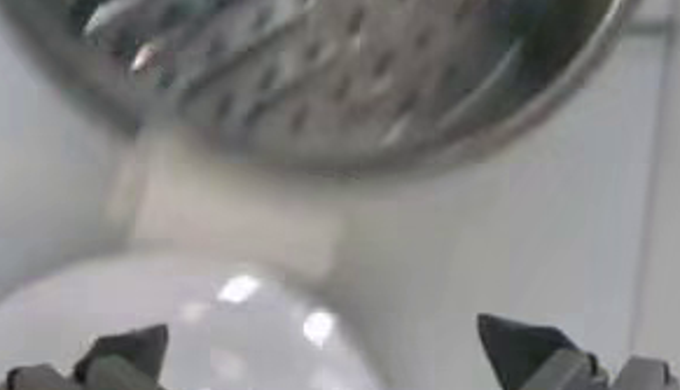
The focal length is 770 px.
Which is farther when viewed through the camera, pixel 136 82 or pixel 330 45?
pixel 330 45

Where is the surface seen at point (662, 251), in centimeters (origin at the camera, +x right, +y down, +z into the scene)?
(23.5, 4.0, 58.1)

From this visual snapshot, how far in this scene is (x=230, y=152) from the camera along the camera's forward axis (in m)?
0.279

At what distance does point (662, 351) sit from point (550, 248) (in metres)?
0.109

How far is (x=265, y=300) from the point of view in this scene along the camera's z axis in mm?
468

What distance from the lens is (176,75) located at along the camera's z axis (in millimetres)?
328

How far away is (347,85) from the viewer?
0.357m

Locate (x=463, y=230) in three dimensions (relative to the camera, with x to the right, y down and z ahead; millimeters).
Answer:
(84, 23, 536)

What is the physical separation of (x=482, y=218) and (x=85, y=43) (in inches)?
12.56

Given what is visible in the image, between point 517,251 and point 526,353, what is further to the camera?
point 517,251

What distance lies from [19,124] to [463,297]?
0.310m

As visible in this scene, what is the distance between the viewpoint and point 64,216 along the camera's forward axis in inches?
17.72

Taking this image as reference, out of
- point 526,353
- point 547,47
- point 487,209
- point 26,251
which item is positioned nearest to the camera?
point 526,353

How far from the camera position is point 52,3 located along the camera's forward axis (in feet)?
1.003

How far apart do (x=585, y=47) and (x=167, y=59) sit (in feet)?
0.576

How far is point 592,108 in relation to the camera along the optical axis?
56.8 cm

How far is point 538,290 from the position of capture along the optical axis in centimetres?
55.6

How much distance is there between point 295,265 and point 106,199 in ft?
0.414

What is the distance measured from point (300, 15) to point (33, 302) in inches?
8.72

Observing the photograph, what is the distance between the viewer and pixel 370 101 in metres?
0.360

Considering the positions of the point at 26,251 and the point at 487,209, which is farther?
the point at 487,209

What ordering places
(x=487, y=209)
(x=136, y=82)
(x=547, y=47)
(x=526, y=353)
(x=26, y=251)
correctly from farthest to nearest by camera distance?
(x=487, y=209) → (x=26, y=251) → (x=547, y=47) → (x=136, y=82) → (x=526, y=353)

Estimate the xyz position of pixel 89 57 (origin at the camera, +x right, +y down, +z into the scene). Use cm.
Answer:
(-10.0, -5.5, 30.0)
